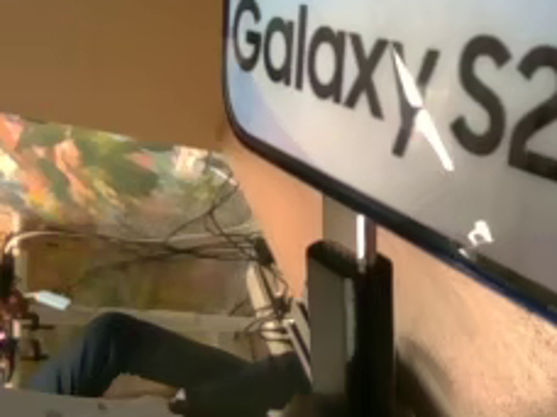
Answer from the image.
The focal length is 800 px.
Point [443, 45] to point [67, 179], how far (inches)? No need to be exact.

approximately 100in

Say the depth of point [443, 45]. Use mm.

approximately 60mm

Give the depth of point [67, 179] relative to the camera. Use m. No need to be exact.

approximately 2.51m

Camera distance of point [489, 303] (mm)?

approximately 449mm

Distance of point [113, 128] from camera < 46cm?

no

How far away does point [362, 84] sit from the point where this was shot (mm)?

approximately 71mm

